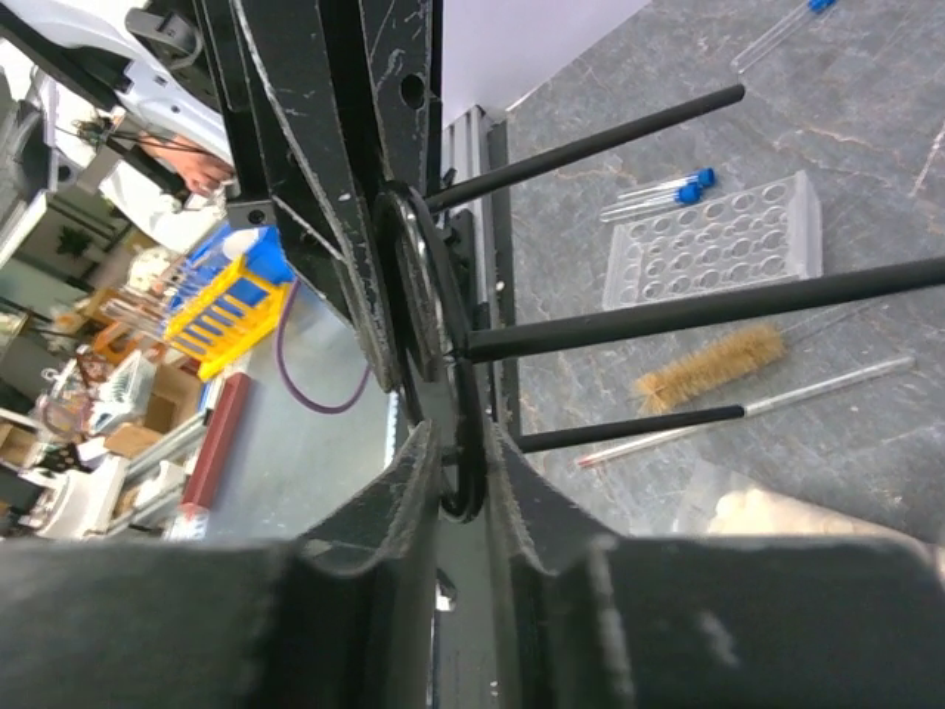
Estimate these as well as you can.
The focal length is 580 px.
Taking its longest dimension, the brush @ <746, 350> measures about 8.6 centimeters.
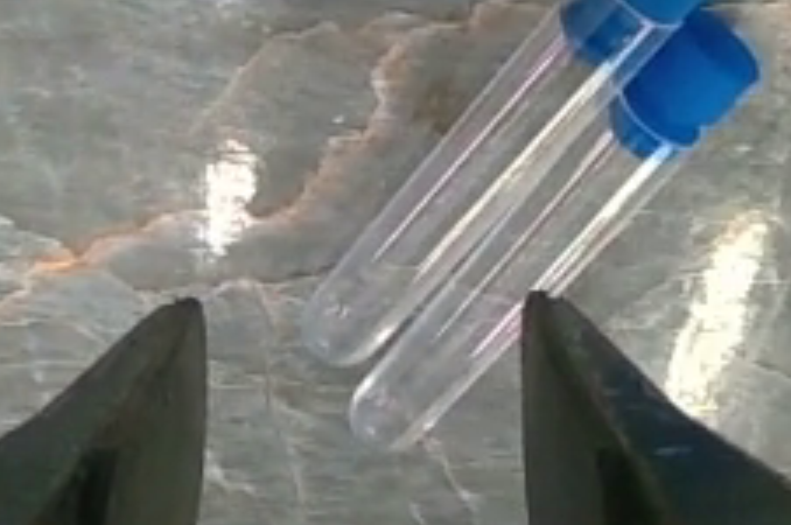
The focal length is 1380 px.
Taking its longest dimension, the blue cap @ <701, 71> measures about 1.9 centimeters.
